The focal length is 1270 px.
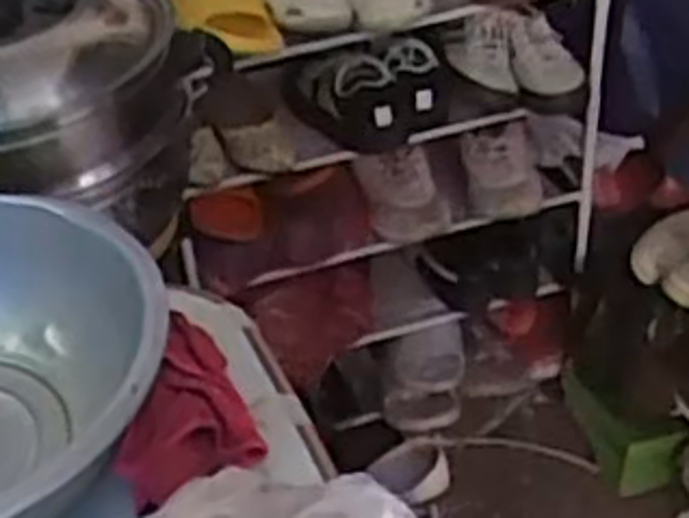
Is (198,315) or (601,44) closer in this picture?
(198,315)

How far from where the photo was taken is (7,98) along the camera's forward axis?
3.288 ft

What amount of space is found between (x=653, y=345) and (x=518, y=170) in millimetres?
343

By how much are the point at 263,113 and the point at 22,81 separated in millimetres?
717

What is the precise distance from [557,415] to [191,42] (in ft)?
3.899

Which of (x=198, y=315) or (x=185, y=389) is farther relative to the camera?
(x=198, y=315)

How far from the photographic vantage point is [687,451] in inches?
76.22

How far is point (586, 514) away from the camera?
1986 mm

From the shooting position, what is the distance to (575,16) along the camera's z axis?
1734 millimetres

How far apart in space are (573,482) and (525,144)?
0.552 meters

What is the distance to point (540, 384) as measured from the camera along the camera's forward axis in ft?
6.854

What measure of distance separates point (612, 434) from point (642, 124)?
46.6 centimetres

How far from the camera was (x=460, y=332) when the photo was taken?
2.053 m

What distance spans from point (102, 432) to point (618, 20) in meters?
1.177

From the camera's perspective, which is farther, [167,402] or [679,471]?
[679,471]

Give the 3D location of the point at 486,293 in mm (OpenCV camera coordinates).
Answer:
(234, 57, 2103)

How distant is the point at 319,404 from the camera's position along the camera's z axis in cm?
205.7

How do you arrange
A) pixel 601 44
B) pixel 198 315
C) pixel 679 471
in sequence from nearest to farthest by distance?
pixel 198 315 < pixel 601 44 < pixel 679 471

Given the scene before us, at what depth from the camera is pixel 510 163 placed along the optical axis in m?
1.931

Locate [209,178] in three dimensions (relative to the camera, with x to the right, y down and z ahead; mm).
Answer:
(-183, -109, 1708)

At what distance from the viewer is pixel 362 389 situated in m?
2.073

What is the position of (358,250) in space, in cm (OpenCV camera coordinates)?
(2.1, -1.3, 189.3)

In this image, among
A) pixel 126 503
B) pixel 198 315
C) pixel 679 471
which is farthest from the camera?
pixel 679 471
